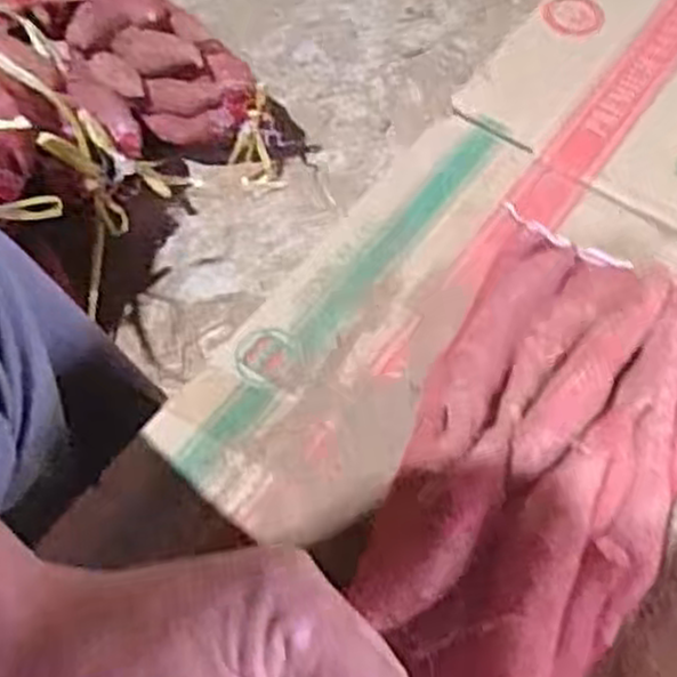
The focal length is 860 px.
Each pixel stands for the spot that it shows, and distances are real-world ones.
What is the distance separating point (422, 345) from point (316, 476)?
0.331ft

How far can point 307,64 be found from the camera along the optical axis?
1151 millimetres

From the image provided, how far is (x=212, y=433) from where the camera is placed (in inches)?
20.91

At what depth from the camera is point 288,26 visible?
1239mm

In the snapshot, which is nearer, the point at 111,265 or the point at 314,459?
the point at 314,459

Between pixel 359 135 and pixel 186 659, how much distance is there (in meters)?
0.888

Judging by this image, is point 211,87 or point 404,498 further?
point 211,87

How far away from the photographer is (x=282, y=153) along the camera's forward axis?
41.35 inches

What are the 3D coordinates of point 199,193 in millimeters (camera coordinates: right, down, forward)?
(-162, -178, 1056)

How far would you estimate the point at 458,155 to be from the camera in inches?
24.17

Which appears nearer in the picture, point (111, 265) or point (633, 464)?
point (633, 464)

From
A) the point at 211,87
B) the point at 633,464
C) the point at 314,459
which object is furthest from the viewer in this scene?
the point at 211,87

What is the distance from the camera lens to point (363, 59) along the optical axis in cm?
117.4

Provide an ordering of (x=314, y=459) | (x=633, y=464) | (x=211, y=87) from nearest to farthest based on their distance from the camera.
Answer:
(x=633, y=464) → (x=314, y=459) → (x=211, y=87)

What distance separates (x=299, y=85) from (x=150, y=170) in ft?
0.856

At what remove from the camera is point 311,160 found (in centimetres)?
107.2

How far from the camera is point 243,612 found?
0.269 m

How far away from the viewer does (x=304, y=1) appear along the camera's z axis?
1.207 m

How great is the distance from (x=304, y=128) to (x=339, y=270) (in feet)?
1.828

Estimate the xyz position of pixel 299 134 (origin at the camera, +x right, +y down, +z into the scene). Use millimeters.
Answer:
(-46, -257, 1071)

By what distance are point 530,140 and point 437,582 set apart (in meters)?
0.369

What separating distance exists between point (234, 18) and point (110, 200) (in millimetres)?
472

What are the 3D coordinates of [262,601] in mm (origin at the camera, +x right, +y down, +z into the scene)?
(-21, 77, 271)
